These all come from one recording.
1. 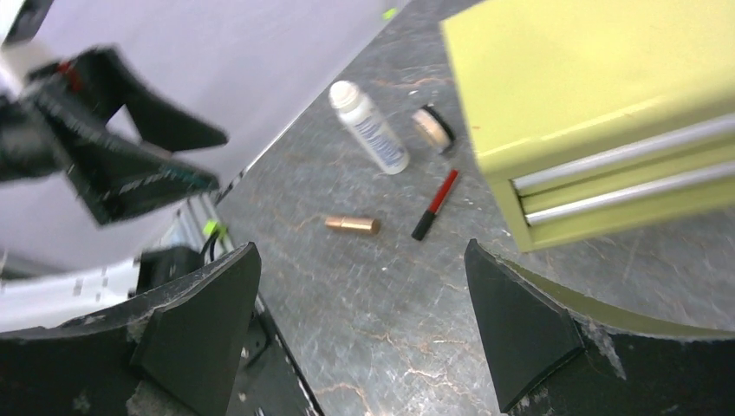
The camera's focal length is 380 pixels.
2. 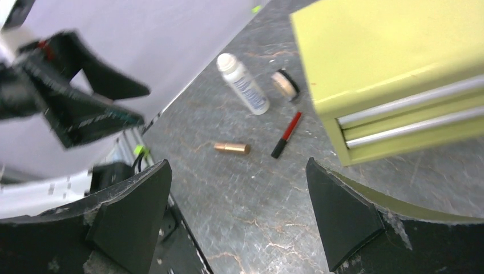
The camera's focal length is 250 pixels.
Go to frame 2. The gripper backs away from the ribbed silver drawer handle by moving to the left.
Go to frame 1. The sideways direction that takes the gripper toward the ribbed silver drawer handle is right.
